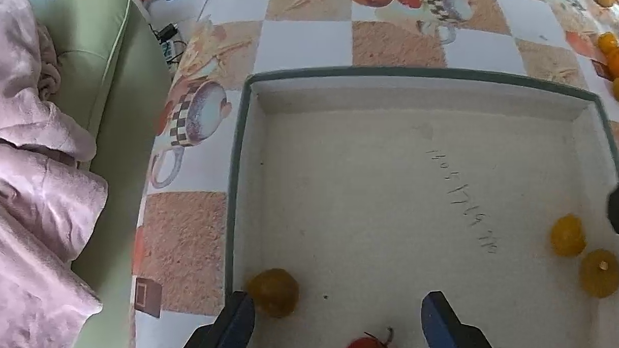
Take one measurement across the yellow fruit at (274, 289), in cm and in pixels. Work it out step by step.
Physical size ~ 2.4 cm
Opposite edges: (260, 272), (292, 312)
Size in pixels = sqrt((292 - 260)**2 + (312 - 272)**2) = 51 px
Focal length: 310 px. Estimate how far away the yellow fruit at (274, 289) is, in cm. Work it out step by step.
Distance = focal length * physical size / size in pixels = 310 * 2.4 / 51 = 14.6 cm
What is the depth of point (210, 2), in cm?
20.4
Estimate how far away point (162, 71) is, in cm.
60.6
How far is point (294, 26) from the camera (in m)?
0.19
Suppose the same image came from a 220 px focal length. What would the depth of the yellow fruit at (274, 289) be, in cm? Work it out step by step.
Distance = focal length * physical size / size in pixels = 220 * 2.4 / 51 = 10.4 cm
